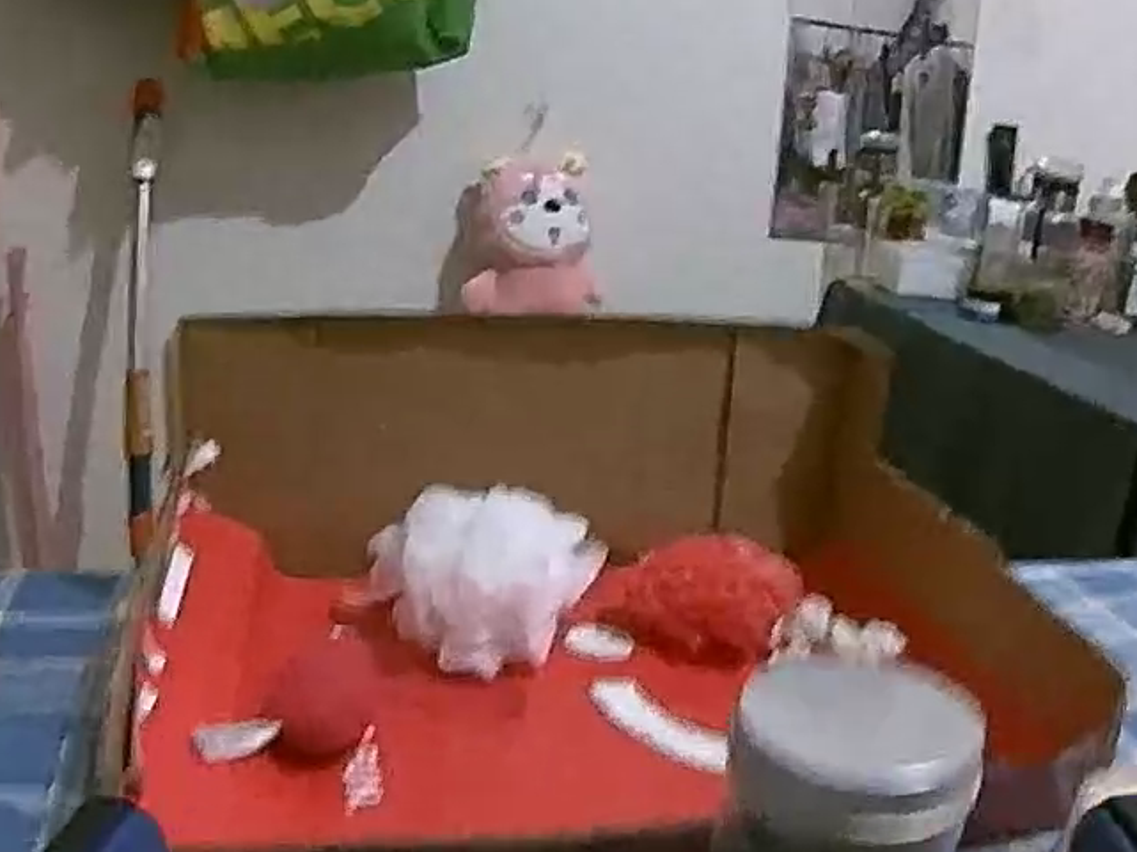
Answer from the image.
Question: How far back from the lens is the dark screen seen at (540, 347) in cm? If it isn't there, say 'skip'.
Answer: skip

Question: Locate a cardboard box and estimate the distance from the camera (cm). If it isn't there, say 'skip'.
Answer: (1040, 666), 42.1 centimetres

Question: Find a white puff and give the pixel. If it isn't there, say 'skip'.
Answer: (490, 577)

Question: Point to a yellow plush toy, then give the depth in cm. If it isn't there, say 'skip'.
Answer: skip

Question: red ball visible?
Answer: yes

